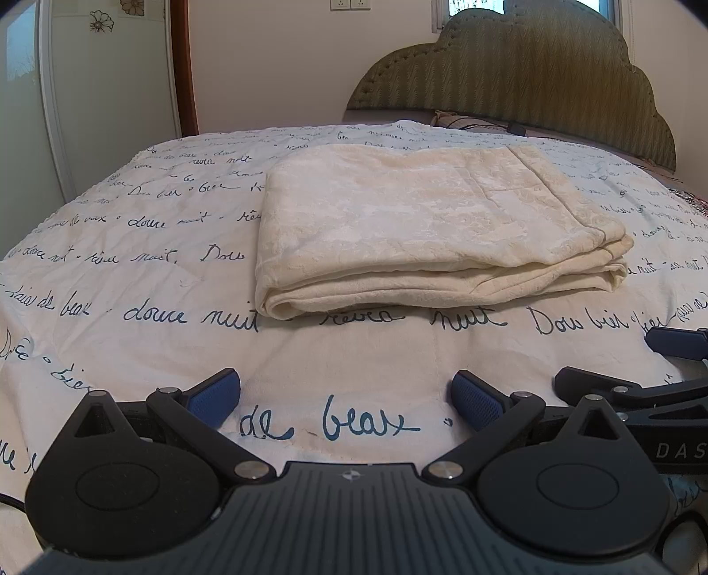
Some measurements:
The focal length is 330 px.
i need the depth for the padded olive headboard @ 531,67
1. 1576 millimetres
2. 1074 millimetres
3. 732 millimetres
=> 2
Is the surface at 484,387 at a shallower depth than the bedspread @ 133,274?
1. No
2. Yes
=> 2
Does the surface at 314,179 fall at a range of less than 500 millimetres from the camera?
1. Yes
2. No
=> 1
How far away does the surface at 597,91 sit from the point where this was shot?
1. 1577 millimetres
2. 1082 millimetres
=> 2
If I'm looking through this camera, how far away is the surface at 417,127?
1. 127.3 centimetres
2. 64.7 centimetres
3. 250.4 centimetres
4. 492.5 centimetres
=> 2
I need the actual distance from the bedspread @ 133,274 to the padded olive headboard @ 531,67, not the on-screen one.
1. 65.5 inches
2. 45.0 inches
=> 1
